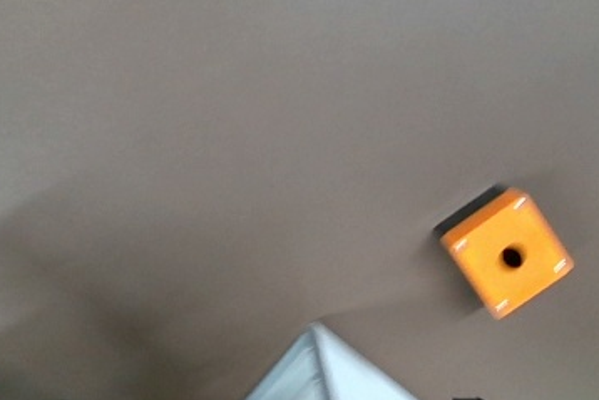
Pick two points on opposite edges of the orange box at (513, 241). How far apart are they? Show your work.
Physical span ≈ 7.9 cm
Edge pixels: (465, 275), (545, 220)
Apparent span = √((545 − 465)² + (275 − 220)²) = 97 px
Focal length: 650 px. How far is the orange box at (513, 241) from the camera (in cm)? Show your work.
Distance = focal length × physical span / apparent span = 650 × 7.9 / 97 = 52.9 cm
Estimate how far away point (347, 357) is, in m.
0.567
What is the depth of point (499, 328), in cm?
60.2
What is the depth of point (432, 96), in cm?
56.5
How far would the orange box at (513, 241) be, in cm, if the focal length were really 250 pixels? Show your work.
Distance = focal length × physical span / apparent span = 250 × 7.9 / 97 = 20.4 cm
